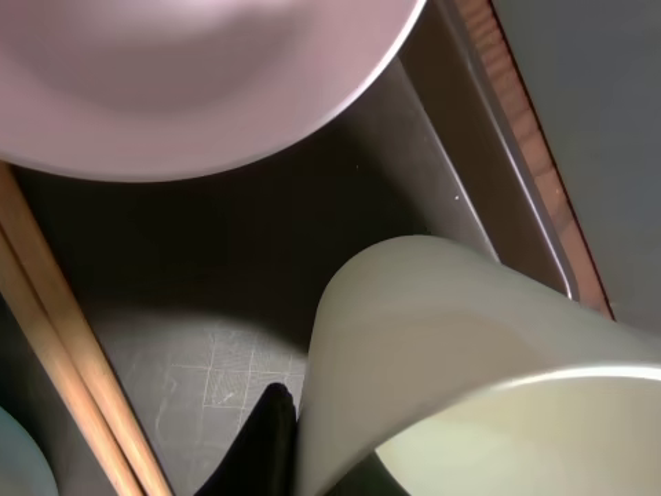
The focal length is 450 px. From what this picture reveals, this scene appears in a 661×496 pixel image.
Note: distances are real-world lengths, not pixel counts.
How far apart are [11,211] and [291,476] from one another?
0.10 meters

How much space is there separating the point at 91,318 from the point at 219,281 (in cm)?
3.7

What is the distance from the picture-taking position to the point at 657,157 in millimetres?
137

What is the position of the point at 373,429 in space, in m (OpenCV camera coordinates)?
(0.006, 0.025, 0.063)

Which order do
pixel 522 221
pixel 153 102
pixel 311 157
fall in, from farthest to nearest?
pixel 522 221 → pixel 311 157 → pixel 153 102

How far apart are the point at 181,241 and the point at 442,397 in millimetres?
89

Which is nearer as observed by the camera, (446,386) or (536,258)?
(446,386)

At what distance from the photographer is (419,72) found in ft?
0.46

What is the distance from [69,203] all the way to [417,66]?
0.11 m

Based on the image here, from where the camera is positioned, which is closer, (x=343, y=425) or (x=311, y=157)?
(x=343, y=425)

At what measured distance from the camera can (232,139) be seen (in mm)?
85

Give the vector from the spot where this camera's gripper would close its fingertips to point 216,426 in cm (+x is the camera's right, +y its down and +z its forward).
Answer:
(-2.8, 2.3, 4.5)

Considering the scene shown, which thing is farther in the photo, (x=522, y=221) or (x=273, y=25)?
(x=522, y=221)

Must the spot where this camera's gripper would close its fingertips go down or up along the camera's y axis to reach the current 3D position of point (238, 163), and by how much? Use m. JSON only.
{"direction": "up", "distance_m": 0.049}

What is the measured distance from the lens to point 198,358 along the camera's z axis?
0.439 feet

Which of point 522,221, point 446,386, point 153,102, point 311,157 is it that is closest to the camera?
point 446,386

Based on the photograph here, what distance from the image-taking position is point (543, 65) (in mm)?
148

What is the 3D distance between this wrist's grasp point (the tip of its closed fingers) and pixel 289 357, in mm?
50

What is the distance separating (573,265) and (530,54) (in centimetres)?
8.1

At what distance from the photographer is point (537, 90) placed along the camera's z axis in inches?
6.09

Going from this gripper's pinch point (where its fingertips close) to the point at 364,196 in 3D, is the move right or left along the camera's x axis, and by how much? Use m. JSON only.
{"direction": "right", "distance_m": 0.019}

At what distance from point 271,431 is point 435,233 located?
101 mm

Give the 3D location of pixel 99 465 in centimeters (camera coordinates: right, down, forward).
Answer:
(-7.0, 6.6, 13.0)

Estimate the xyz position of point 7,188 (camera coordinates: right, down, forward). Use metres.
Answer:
(-0.083, -0.015, 0.108)

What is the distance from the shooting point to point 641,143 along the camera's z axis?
0.14 m

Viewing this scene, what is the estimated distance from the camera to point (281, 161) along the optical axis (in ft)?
0.43

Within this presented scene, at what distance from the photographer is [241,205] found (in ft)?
0.43
